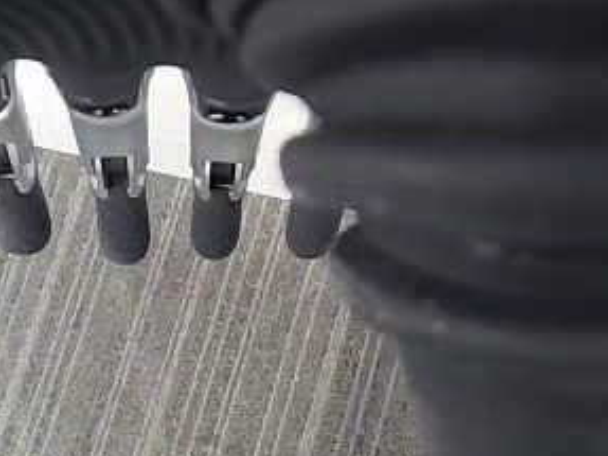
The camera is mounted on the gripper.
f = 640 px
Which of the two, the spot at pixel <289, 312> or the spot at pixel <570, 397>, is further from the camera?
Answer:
the spot at pixel <289, 312>
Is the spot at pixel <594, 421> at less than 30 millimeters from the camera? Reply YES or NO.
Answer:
NO
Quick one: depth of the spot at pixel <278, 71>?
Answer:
68 millimeters
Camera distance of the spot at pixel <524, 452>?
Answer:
74 millimeters
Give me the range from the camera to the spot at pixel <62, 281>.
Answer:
569 millimeters
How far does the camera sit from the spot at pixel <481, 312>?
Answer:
67 millimeters
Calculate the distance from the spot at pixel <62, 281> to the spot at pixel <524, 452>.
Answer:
553 millimeters
